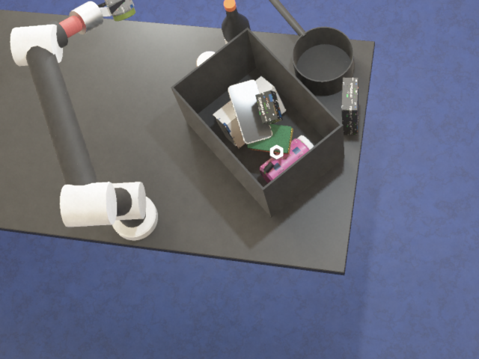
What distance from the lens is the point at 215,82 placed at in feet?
8.096

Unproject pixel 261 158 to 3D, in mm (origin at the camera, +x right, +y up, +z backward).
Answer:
(61, 59, -2467)

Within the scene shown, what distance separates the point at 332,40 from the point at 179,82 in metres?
0.487

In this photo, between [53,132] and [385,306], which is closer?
[53,132]

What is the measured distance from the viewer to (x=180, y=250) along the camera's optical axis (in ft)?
7.897

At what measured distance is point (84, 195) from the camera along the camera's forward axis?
196.7cm

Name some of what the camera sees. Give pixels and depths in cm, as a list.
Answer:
- jar (122,10): 237.6 cm
- phone (248,112): 234.4 cm

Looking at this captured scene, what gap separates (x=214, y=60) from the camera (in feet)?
7.775

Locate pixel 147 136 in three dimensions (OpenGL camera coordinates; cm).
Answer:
(-26.2, 12.2, -253.8)

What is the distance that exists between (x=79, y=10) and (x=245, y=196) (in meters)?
0.658

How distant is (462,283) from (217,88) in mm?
1278

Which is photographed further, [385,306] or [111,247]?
[111,247]

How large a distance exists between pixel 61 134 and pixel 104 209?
0.754 ft

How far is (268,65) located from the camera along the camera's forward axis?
2435 mm

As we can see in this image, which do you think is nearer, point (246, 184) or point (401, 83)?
point (246, 184)

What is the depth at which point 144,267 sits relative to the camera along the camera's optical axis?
3.382m

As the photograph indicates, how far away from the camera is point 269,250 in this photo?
7.794 ft

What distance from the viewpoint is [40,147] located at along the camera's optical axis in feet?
8.426
